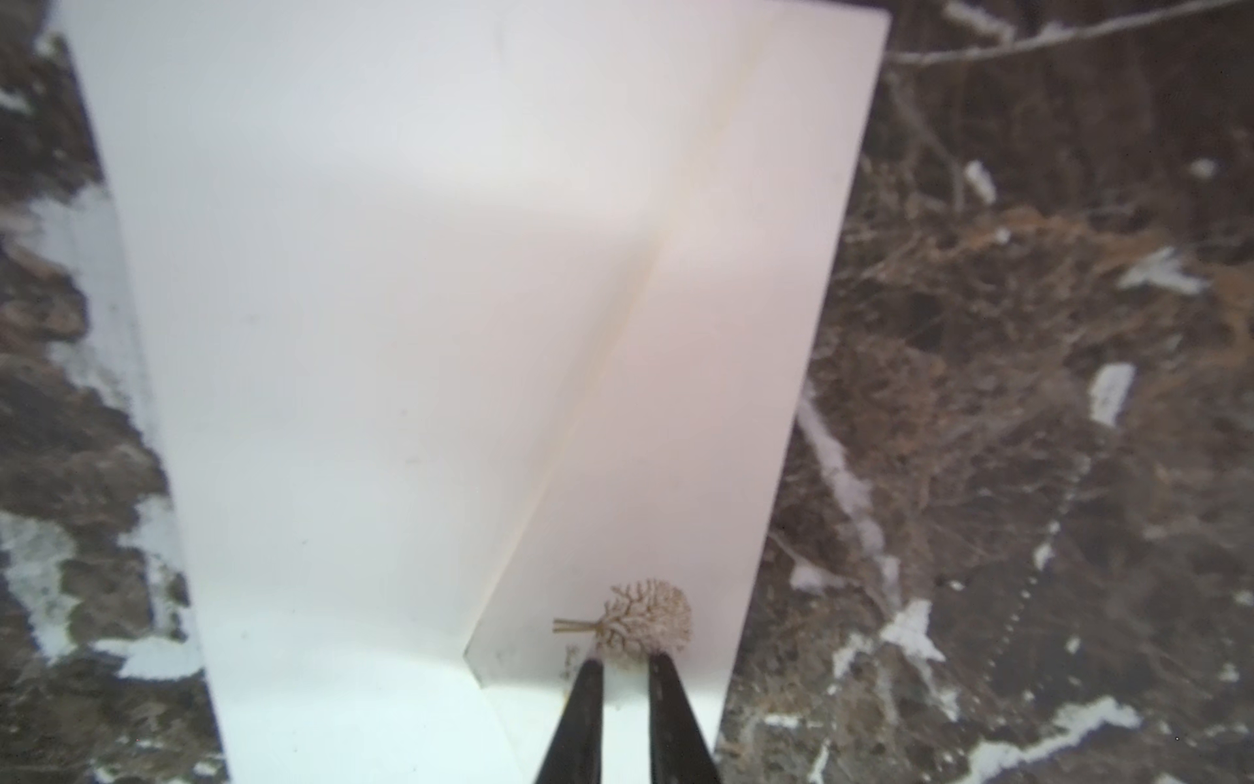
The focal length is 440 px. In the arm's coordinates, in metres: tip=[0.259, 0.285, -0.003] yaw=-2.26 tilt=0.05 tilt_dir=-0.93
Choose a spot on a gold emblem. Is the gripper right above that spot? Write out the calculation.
Gold emblem: pixel (641, 619)
Going straight down, the gripper lands at: (618, 644)
Offset right in the image ≈ 0.005 m
Offset up in the image ≈ 0.007 m
Image right, in the arm's axes = (cos(yaw), sin(yaw)) = (cos(-2.26), sin(-2.26)) = (-0.636, -0.772)
Image up, in the arm's axes = (-sin(yaw), cos(yaw)) = (0.772, -0.636)
Move = offset right · image right + offset up · image up = 0.005 · (-0.636, -0.772) + 0.007 · (0.772, -0.636) = (0.002, -0.008) m
Target = tip + move = (0.259, 0.285) + (0.002, -0.008) = (0.261, 0.277) m
Length of the move = √(0.002² + (-0.008)²) = 0.008 m
Lined up (within 0.02 m)? 0.008 < 0.02, so yes
